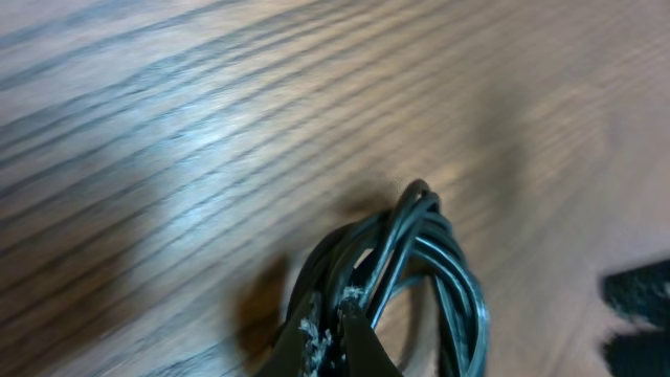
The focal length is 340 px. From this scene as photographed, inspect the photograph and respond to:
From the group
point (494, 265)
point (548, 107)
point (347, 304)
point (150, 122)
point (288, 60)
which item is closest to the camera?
point (347, 304)

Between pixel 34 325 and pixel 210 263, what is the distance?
0.05 meters

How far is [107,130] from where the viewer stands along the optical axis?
9.8cm

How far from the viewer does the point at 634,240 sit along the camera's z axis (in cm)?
33.5

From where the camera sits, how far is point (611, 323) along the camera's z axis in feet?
0.98

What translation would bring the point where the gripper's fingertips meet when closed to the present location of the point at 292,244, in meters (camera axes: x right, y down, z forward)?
(-0.016, -0.012, 0.035)

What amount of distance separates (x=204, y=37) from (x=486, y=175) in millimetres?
164

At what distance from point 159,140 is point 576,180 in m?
0.29

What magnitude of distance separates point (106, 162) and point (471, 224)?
0.568 feet

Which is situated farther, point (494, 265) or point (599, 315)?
point (599, 315)

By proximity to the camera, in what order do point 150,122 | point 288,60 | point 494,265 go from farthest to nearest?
1. point 494,265
2. point 288,60
3. point 150,122

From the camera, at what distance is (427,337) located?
6.72 inches

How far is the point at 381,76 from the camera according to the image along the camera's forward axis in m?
0.16

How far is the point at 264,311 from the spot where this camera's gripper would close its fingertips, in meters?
0.04

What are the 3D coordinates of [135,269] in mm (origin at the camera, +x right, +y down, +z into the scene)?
(-60, 24, 102)

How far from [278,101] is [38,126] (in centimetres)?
7.1

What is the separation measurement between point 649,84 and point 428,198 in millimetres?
392

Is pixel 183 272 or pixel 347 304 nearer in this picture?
pixel 347 304

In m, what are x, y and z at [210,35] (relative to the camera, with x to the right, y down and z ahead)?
(-0.042, -0.052, 0.115)

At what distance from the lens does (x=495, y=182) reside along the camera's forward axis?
0.671ft

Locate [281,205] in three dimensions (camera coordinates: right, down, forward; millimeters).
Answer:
(-21, 6, 128)

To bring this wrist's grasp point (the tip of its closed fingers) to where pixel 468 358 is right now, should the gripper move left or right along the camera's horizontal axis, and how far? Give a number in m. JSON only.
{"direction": "right", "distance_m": 0.061}

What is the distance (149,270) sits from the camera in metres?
0.10

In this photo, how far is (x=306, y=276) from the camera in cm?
11.5

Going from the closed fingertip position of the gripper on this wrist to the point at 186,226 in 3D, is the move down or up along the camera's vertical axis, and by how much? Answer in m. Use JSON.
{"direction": "up", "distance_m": 0.022}

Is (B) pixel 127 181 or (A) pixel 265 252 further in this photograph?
(A) pixel 265 252

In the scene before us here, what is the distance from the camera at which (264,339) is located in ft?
0.41
